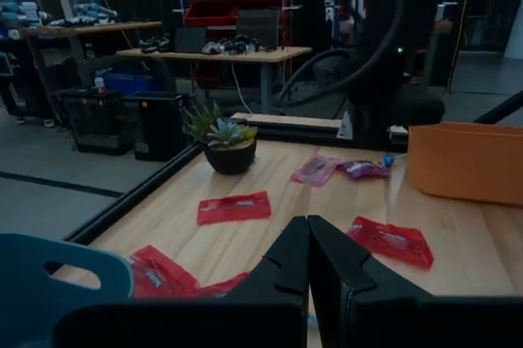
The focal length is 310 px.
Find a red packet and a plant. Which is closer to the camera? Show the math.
Red packet: at (234, 208), depth ≈ 48.5 cm
Plant: at (230, 134), depth ≈ 54.1 cm
Compare the depths: 48.5 < 54.1
Closer to the camera: red packet
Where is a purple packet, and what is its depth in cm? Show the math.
Pixel: (356, 168)
Endpoints: (343, 170), (388, 170)
Span in the image = 388 - 343 = 45 px
Actual span ≈ 8.4 cm
Distance = focal length · actual span / span in the image = 310 · 8.4 / 45 = 57.9 cm
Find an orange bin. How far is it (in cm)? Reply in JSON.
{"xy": [490, 163], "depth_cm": 44.3}
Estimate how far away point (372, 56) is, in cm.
33.2
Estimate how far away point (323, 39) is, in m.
3.433
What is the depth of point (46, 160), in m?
2.685
